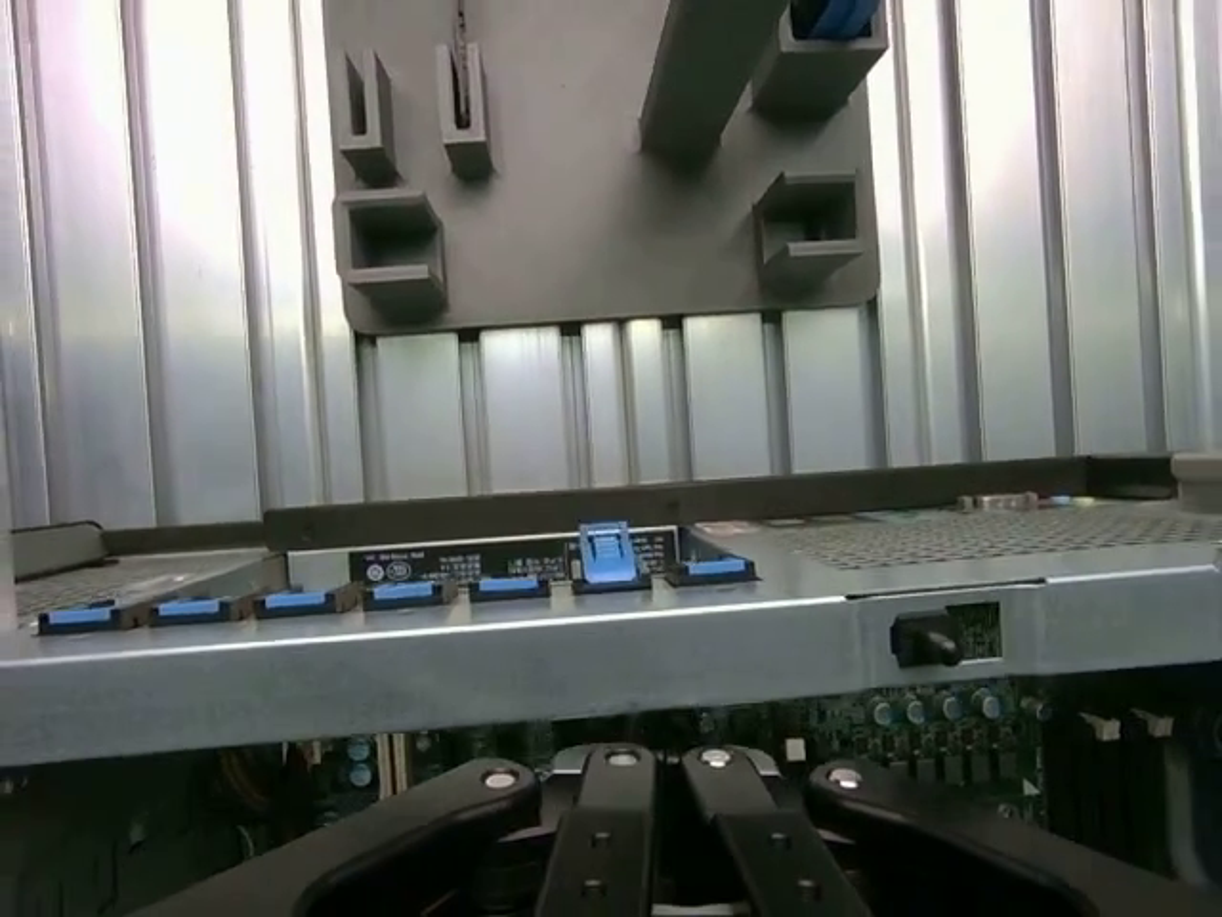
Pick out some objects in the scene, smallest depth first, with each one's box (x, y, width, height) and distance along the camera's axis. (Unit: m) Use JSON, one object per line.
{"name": "metal server chassis", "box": [0, 539, 1222, 227], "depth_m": 0.128}
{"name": "gray tool holder", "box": [327, 0, 559, 336], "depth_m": 0.291}

